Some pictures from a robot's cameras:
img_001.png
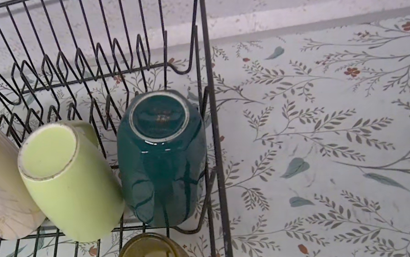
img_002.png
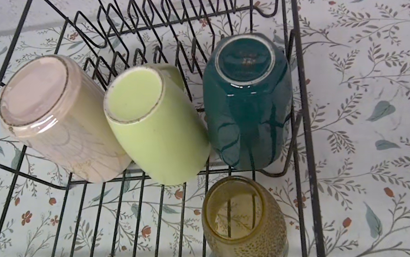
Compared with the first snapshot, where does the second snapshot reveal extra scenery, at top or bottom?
bottom
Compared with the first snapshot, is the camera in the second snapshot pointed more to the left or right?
left
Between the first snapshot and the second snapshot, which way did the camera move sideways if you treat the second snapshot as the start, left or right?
right
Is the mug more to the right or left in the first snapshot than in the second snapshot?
left
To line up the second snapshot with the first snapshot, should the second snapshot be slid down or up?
down
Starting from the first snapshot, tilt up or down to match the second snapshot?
down
